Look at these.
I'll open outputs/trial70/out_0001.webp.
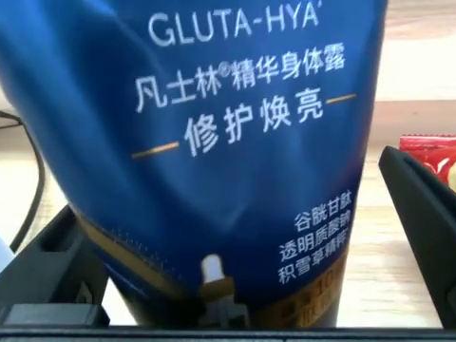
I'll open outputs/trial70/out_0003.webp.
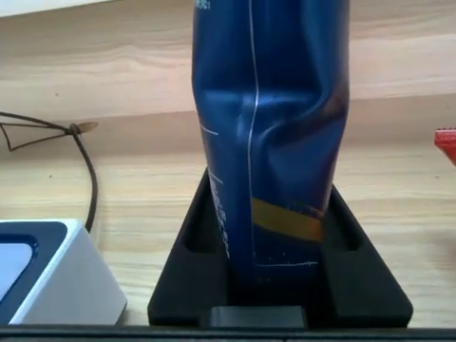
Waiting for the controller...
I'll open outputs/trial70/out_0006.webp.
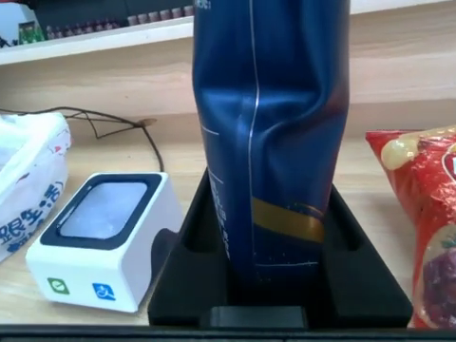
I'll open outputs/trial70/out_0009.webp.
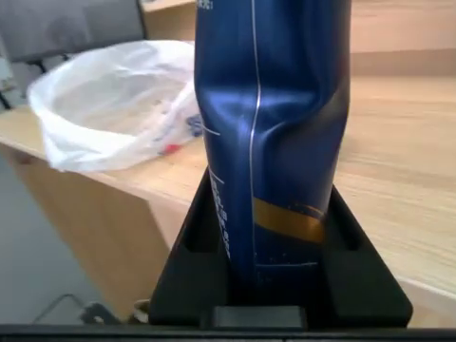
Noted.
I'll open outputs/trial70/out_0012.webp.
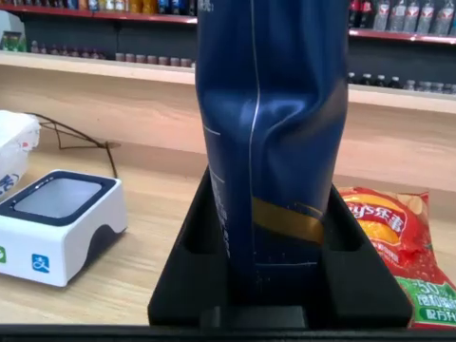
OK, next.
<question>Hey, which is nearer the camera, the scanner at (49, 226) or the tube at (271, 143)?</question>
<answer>That's the tube.</answer>
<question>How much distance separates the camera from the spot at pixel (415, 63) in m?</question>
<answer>Estimated at 1.665 m.</answer>
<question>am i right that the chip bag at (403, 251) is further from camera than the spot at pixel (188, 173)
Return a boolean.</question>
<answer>false</answer>
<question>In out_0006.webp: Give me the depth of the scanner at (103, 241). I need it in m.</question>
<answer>About 0.252 m from the camera.</answer>
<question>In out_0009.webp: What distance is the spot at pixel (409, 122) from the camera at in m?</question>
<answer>0.360 m.</answer>
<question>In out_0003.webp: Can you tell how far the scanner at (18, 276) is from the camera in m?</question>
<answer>Around 0.130 m.</answer>
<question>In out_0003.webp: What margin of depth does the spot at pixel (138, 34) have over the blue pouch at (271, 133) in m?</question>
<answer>0.368 m more distance.</answer>
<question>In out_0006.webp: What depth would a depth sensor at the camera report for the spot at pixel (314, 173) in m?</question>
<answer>Somewhere near 0.065 m.</answer>
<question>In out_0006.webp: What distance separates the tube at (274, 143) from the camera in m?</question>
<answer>Depth: 0.059 m.</answer>
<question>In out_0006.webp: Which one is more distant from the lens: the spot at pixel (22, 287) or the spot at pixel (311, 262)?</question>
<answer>Farther: the spot at pixel (22, 287)</answer>
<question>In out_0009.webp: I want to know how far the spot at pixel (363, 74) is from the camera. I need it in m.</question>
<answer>Estimated at 0.525 m.</answer>
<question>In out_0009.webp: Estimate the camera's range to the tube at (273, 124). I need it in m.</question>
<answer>Looks like 0.057 m.</answer>
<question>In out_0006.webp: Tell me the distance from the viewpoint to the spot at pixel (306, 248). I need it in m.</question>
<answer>Around 0.074 m.</answer>
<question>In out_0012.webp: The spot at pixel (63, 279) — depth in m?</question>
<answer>0.289 m or so.</answer>
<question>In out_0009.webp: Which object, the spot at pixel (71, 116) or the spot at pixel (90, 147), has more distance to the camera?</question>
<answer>I'd go with the spot at pixel (71, 116).</answer>
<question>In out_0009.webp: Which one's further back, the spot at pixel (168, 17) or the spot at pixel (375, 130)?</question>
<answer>The spot at pixel (168, 17).</answer>
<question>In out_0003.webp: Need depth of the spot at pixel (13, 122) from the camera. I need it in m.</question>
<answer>Close to 0.529 m.</answer>
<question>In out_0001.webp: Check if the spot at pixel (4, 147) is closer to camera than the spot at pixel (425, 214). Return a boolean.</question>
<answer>false</answer>
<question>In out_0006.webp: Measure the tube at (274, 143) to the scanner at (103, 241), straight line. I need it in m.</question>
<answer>Roughly 0.230 m.</answer>
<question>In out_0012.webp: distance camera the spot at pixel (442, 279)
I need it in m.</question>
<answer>Roughly 0.254 m.</answer>
